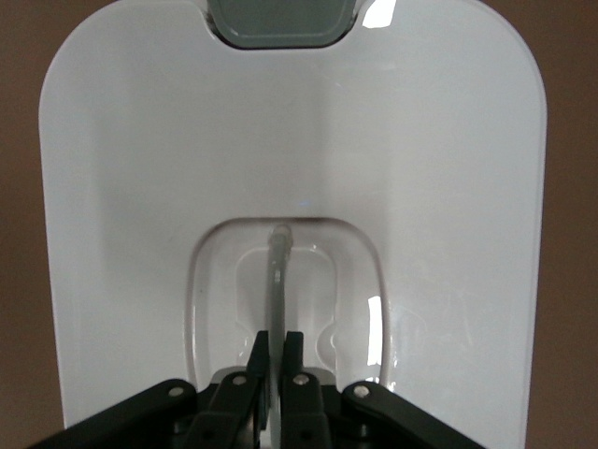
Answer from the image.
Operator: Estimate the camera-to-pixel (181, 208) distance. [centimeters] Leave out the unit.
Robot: 16.8
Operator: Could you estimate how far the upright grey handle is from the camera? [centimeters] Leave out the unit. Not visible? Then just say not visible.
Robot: 15.7
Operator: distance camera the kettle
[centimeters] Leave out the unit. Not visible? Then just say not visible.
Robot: not visible
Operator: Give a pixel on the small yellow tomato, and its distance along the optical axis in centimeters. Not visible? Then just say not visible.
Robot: not visible
